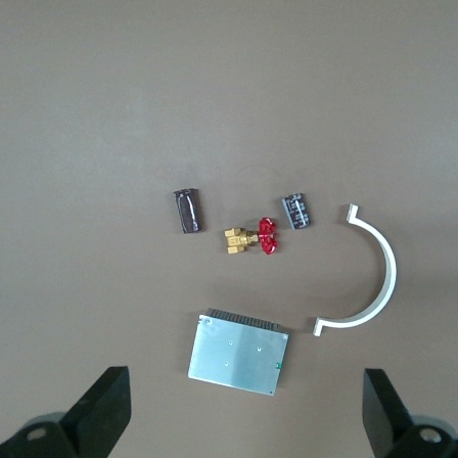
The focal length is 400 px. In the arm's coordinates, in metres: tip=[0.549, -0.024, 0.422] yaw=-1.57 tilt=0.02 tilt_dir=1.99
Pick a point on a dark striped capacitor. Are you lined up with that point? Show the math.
Dark striped capacitor: at (298, 210)
Going straight down, the gripper lands at: (269, 255)
Error right in the picture ≈ 0.043 m
Error up in the picture ≈ 0.066 m
Picture right, in the arm's axes = (cos(yaw), sin(yaw)) = (cos(-1.57), sin(-1.57)) = (0.001, -1.000)
Picture up, in the arm's axes = (-sin(yaw), cos(yaw)) = (1.000, 0.001)
Move = error right * picture right + error up * picture up = 0.043 * (0.001, -1.000) + 0.066 * (1.000, 0.001) = (0.066, -0.043) m
Target = tip + move = (0.549, -0.024) + (0.066, -0.043) = (0.615, -0.067) m
Distance to move = sqrt(0.066^2 + (-0.043)^2) = 0.079 m
Lined up (within 0.02 m)? 0.079 >= 0.02, so no
